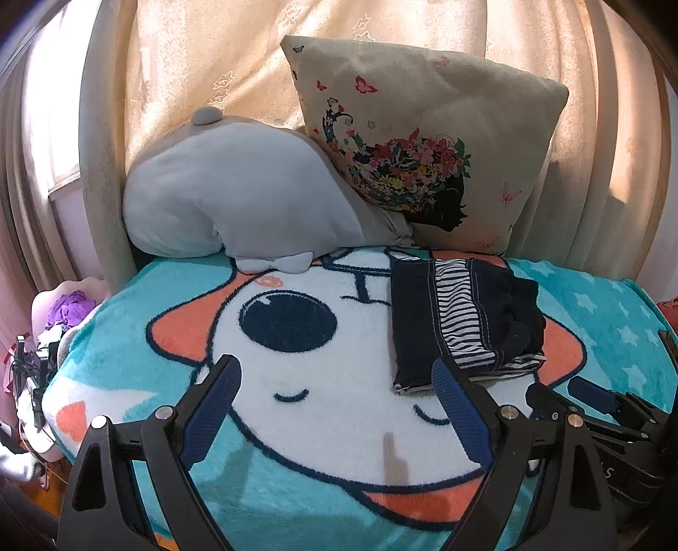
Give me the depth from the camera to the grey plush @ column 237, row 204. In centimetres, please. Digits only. 28.9
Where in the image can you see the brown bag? Brown bag not found.
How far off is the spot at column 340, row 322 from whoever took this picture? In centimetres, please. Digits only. 26.5
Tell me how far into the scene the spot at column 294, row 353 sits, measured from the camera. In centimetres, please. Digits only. 22.8
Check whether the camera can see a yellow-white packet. No.
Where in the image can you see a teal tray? Not found.
